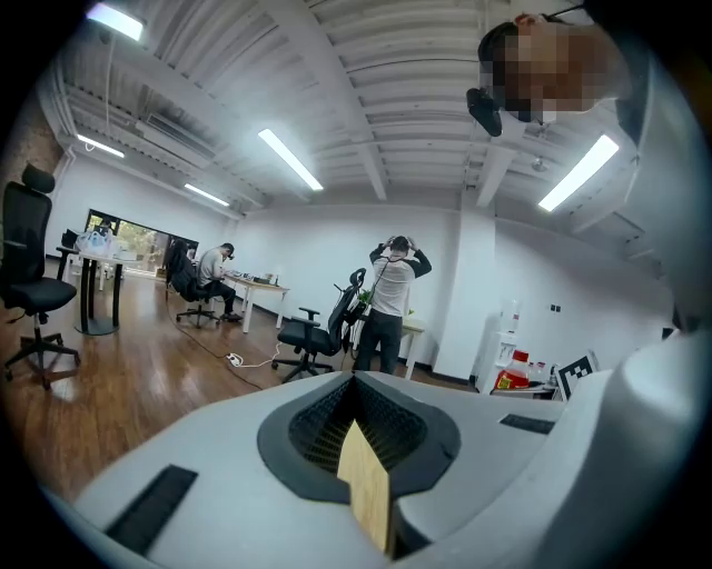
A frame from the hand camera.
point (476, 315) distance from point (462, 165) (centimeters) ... 202
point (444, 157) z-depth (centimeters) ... 171
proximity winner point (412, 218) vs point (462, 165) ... point (462, 165)
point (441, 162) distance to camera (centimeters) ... 182
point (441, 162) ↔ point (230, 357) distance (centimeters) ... 341
